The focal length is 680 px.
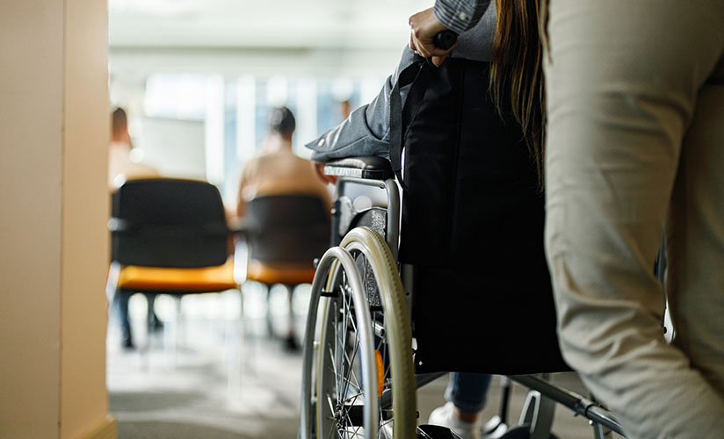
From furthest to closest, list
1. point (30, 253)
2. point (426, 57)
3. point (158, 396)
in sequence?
point (158, 396) > point (30, 253) > point (426, 57)

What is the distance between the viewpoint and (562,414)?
2.41m

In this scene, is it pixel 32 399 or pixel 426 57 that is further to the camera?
pixel 32 399

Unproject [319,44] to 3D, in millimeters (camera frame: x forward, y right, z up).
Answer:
(8281, -519, 2134)

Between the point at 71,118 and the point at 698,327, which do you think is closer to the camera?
the point at 698,327

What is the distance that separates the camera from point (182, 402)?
251 cm

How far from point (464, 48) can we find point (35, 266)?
106 cm

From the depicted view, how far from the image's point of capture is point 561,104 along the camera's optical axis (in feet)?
2.49

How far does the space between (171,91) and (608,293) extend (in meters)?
8.48

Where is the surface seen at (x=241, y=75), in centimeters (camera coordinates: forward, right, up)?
(842, -150, 179)

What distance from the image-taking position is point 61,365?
5.01 ft

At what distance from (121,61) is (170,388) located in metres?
6.42

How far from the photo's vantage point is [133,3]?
6.87 metres

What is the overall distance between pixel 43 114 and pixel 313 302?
29.1 inches

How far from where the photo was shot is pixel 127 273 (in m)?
2.86

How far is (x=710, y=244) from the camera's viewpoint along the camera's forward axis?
2.58ft

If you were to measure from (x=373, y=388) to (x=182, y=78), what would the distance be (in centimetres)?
819

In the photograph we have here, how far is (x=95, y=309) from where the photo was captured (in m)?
1.70

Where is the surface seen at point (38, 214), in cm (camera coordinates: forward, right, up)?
(149, -71, 1)

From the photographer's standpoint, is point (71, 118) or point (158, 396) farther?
point (158, 396)

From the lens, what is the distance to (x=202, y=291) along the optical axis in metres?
2.86

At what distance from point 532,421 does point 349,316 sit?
0.78 meters

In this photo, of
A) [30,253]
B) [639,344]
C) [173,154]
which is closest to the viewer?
[639,344]
